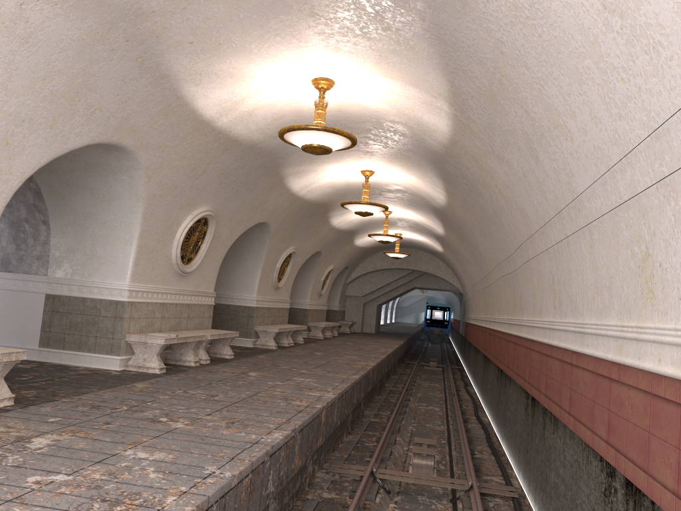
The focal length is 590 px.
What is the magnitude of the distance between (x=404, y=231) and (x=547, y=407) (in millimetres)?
15038

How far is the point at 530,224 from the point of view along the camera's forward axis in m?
6.80

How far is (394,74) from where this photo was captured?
6.74 metres

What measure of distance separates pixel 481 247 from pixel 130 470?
9.81m

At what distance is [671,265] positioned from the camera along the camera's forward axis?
305 cm

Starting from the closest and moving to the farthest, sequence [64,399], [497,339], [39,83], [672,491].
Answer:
[672,491], [39,83], [64,399], [497,339]

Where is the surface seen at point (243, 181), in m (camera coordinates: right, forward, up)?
(-1.71, 10.44, 1.30)

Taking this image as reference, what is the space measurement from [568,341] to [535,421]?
8.18 ft

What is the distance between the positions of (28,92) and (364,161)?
6921 mm

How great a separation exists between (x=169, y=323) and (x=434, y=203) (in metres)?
6.59

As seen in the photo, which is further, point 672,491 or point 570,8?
point 570,8

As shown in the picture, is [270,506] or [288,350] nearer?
[270,506]

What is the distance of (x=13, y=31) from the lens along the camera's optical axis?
483 cm

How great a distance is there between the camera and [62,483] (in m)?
3.47

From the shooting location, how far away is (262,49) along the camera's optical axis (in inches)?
260

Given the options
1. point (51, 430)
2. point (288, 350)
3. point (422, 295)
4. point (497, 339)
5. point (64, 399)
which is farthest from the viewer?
point (422, 295)

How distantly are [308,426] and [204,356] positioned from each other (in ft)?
14.2

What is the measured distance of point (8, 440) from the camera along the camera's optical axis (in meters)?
4.28

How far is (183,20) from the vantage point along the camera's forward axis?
5746 millimetres

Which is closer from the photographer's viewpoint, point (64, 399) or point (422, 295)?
point (64, 399)

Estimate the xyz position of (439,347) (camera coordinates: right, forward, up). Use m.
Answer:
(7.01, 41.85, -6.54)

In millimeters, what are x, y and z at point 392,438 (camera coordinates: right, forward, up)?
(860, 9836, -3056)

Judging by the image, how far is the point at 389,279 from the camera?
89.5 feet
